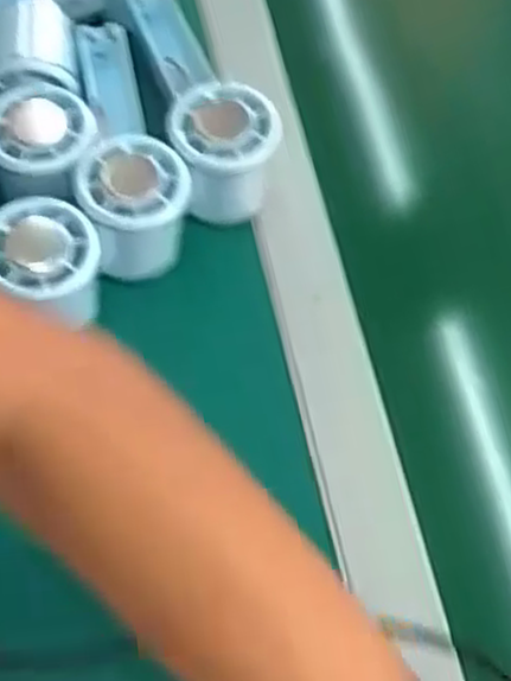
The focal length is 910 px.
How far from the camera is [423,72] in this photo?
1530 millimetres

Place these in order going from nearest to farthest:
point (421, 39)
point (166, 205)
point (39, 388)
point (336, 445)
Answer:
point (39, 388) → point (166, 205) → point (336, 445) → point (421, 39)

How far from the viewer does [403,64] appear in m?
1.557

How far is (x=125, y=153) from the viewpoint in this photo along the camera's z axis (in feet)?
1.504

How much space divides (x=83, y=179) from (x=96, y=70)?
0.412 feet

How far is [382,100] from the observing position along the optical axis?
1.613 metres

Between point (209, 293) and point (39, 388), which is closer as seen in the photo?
point (39, 388)

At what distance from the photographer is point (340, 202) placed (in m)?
1.714

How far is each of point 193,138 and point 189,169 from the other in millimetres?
26

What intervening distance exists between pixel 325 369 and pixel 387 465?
6.1 centimetres

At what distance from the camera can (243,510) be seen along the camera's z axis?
0.951 feet

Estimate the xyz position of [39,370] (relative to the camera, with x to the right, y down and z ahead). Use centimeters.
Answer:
(-6.5, 0.9, 27.2)

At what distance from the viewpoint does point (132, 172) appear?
454 mm

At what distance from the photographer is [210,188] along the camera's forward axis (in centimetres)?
46.4

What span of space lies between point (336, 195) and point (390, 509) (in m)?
1.270

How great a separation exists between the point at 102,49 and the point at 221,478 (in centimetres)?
33.7

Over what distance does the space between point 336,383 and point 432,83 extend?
1.153 m

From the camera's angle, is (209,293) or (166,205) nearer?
(166,205)

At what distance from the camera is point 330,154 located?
1.673 meters

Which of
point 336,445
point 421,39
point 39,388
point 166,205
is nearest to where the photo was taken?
point 39,388

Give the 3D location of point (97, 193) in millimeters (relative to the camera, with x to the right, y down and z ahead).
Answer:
(-79, -74, 451)

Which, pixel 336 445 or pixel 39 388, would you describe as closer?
pixel 39 388

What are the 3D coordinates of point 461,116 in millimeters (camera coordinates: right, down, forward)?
(339, -371, 1532)
